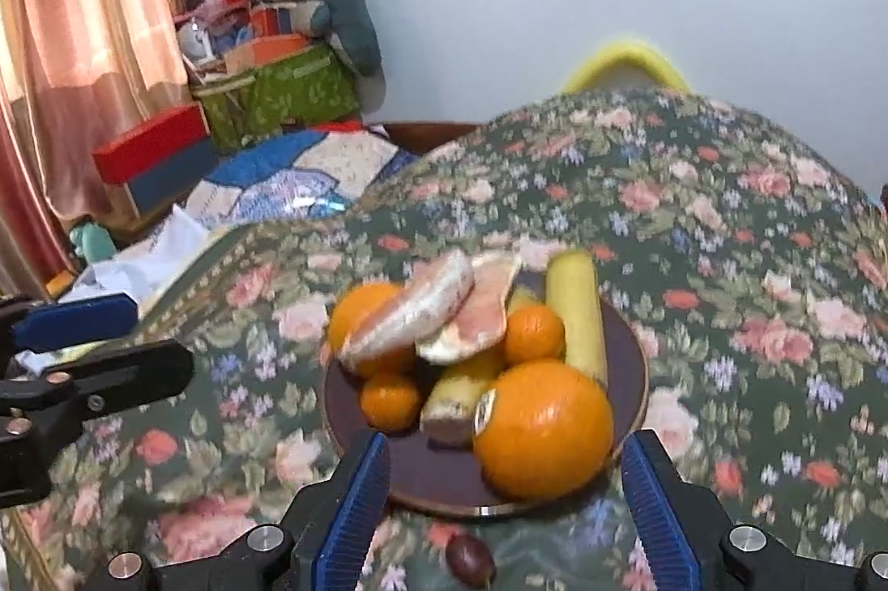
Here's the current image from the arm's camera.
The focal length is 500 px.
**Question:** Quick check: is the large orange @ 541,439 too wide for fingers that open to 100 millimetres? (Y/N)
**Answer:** N

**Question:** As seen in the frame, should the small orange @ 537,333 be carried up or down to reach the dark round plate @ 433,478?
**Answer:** Down

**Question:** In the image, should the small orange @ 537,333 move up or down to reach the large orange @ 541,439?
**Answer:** Down

